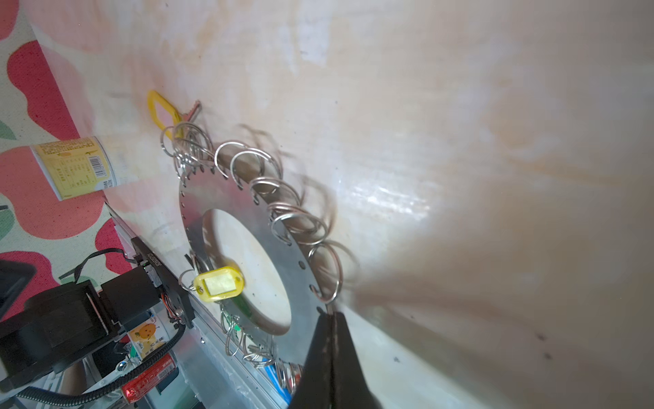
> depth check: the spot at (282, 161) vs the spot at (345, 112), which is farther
the spot at (282, 161)
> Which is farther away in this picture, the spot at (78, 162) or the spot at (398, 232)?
the spot at (78, 162)
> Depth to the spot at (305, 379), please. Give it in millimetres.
62 millimeters
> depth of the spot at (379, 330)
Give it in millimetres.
96 millimeters
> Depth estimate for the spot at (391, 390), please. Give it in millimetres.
104 millimeters
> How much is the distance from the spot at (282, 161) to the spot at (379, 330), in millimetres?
78 millimeters
